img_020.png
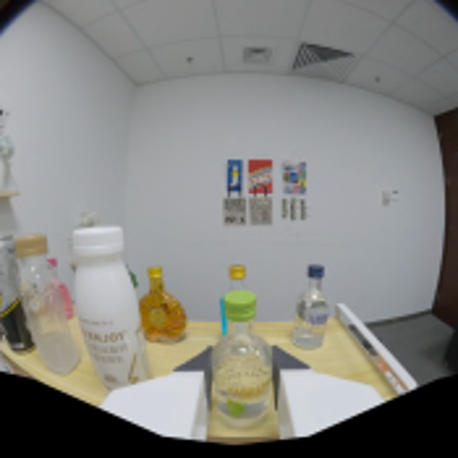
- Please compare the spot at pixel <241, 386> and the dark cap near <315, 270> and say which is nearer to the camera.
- The spot at pixel <241, 386>
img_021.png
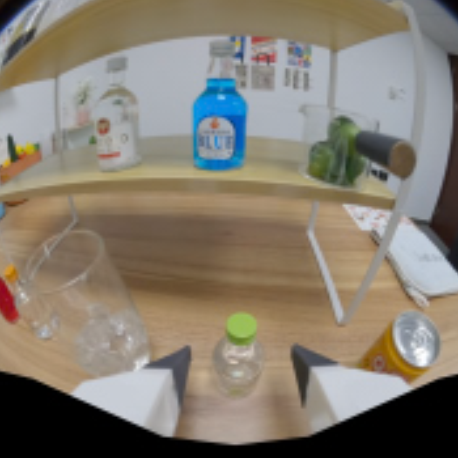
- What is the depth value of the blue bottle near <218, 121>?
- 0.140 m
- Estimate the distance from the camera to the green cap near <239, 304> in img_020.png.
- 0.096 m
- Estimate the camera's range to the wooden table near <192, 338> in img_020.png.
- 0.263 m
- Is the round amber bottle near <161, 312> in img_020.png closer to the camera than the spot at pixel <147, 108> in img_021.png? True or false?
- True
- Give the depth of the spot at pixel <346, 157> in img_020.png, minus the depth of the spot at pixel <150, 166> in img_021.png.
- 1.657 m
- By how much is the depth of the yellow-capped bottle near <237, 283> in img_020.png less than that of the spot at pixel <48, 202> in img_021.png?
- 0.266 m
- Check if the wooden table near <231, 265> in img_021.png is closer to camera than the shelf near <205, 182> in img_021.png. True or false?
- False
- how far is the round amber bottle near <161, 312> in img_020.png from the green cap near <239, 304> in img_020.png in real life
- 0.183 m
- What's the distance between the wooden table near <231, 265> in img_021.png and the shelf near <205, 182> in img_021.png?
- 0.187 m
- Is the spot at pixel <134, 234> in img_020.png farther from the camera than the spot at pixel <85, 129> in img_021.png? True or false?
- True
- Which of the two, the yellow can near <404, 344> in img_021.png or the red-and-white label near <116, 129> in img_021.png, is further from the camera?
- The red-and-white label
